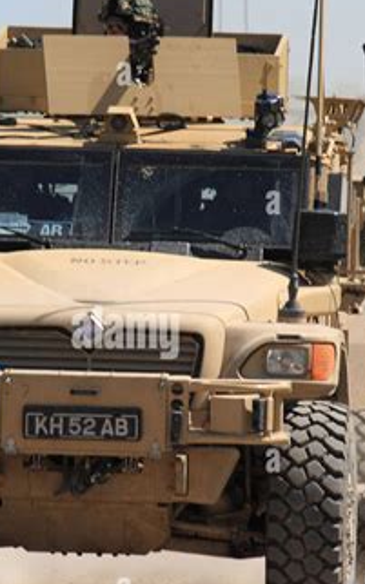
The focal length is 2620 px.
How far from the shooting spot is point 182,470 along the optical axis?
10765mm

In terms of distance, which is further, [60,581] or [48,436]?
[60,581]

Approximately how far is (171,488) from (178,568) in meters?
3.83

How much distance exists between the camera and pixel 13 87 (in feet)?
43.4

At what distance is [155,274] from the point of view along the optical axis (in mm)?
11384

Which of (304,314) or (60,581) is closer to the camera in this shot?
(304,314)

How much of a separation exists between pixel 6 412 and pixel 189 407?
751 millimetres

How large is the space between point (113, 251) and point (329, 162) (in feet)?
4.54

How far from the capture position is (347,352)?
40.0 ft

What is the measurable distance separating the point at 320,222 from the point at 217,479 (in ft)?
4.65

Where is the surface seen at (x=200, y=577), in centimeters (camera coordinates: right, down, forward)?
(10, 155, 1415)

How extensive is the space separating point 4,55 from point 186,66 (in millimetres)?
995

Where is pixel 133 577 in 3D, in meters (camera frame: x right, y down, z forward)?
(-0.27, 1.55, 14.22)

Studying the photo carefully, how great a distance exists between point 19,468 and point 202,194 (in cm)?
187

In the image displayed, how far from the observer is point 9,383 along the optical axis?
10.7 metres

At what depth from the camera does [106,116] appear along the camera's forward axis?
12.5 m

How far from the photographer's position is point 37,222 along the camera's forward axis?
1209cm

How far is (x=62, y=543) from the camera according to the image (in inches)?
441

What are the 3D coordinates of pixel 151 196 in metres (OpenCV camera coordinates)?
(-0.14, -0.44, 12.11)

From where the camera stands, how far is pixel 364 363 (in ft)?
41.5
